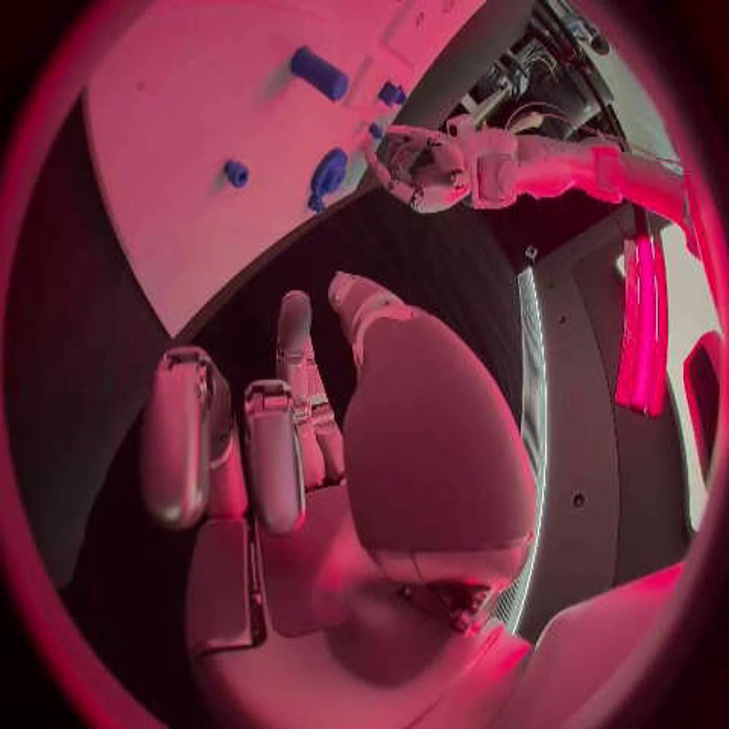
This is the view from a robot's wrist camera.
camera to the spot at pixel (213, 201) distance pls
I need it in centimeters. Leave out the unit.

11.5

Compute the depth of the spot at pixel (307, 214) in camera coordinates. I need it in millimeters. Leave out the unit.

285

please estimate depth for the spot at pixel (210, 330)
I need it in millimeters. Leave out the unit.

244

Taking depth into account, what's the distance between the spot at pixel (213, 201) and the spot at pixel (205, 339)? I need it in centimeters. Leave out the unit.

17.4

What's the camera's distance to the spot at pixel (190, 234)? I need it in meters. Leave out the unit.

0.114

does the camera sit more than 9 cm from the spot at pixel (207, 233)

Yes.

